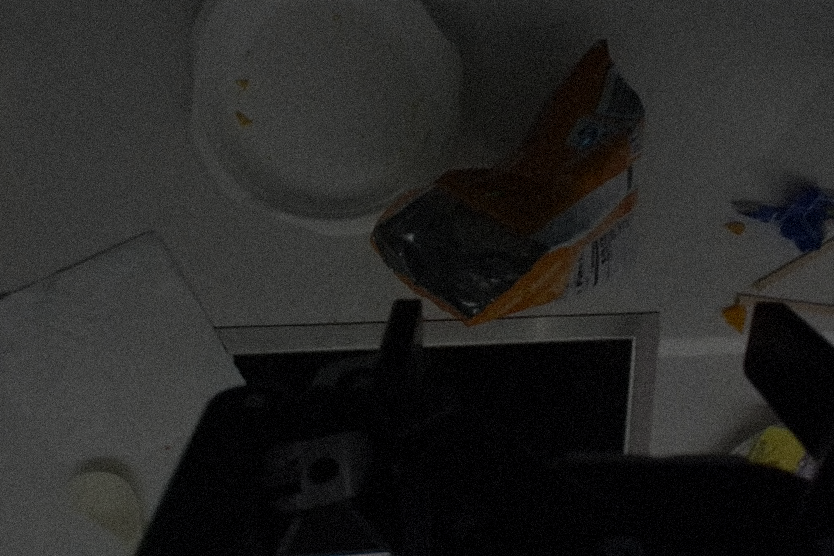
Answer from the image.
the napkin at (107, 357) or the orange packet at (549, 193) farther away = The napkin
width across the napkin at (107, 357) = 12.8cm
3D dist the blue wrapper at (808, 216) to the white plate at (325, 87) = 30.1cm
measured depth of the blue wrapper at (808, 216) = 37.8cm
